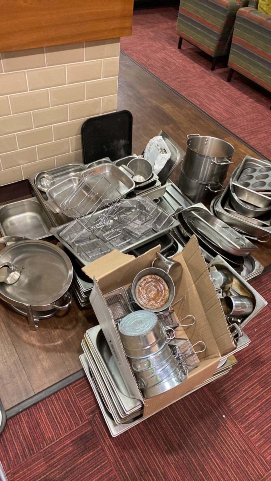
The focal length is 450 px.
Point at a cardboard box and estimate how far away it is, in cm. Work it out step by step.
Position in the image: (190, 304)
Edges: (117, 250), (210, 376)
Apparent span = √((210 − 117)² + (376 − 250)²) = 157 px
True span ≈ 57.7 cm
Distance = focal length × true span / apparent span = 450 × 57.7 / 157 = 165.4 cm
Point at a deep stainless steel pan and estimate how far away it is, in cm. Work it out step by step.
Position in the image: (217, 232)
Edges: (184, 210), (249, 252)
Apparent span = √((249 − 184)² + (252 − 210)²) = 77 px
True span ≈ 35.9 cm
Distance = focal length × true span / apparent span = 450 × 35.9 / 77 = 209.8 cm
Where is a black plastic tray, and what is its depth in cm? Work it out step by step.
Position in the image: (107, 136)
Edges: (83, 153), (132, 120)
Apparent span = √((132 − 83)² + (153 − 120)²) = 59 px
True span ≈ 30.5 cm
Distance = focal length × true span / apparent span = 450 × 30.5 / 59 = 232.6 cm
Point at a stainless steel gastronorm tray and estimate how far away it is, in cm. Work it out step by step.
Position in the image: (120, 248)
Edges: (58, 239), (179, 223)
Apparent span = √((179 − 58)² + (239 − 223)²) = 122 px
True span ≈ 51.9 cm
Distance = focal length × true span / apparent span = 450 × 51.9 / 122 = 191.4 cm
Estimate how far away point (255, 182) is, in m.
2.29
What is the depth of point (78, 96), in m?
2.12
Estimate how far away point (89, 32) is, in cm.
191.6
